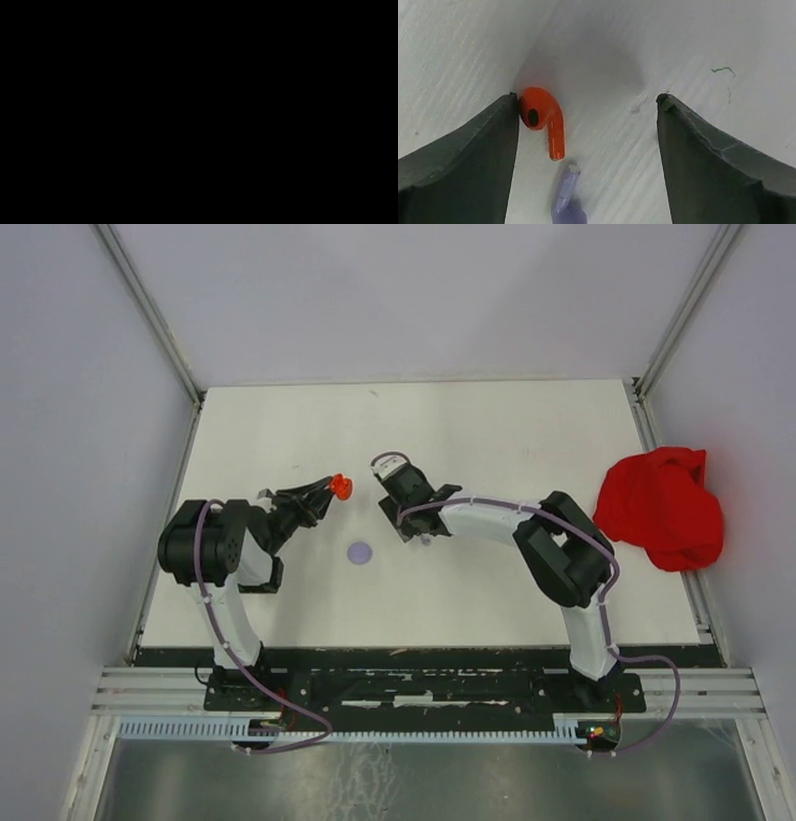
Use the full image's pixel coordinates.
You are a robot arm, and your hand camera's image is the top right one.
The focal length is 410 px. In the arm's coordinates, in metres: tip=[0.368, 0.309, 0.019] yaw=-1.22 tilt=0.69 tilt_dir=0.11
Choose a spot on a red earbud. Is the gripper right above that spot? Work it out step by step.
Red earbud: at (543, 118)
Where the gripper would land: (583, 95)
Offset right in the image ≈ -0.016 m
Offset up in the image ≈ -0.007 m
Image right, in the arm's axes = (cos(yaw), sin(yaw)) = (cos(-1.22), sin(-1.22)) = (0.344, -0.939)
Image up, in the arm's axes = (-sin(yaw), cos(yaw)) = (0.939, 0.344)
Move = offset right × image right + offset up × image up = -0.016 × (0.344, -0.939) + (-0.007) × (0.939, 0.344) = (-0.012, 0.013) m
Target = tip + move = (0.368, 0.309) + (-0.012, 0.013) = (0.356, 0.322) m
Distance to move = √((-0.012)² + 0.013²) = 0.018 m
Lined up (within 0.02 m)? 0.018 < 0.02, so yes
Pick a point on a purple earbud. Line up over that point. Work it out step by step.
Purple earbud: at (569, 215)
Where the gripper would land: (583, 95)
Offset right in the image ≈ -0.007 m
Offset up in the image ≈ -0.051 m
Image right, in the arm's axes = (cos(yaw), sin(yaw)) = (cos(-1.22), sin(-1.22)) = (0.344, -0.939)
Image up, in the arm's axes = (-sin(yaw), cos(yaw)) = (0.939, 0.344)
Move = offset right × image right + offset up × image up = -0.007 × (0.344, -0.939) + (-0.051) × (0.939, 0.344) = (-0.050, -0.011) m
Target = tip + move = (0.368, 0.309) + (-0.050, -0.011) = (0.318, 0.298) m
Distance to move = √((-0.050)² + (-0.011)²) = 0.051 m
Lined up to begin with (within 0.02 m)? 0.051 ≥ 0.02, so no
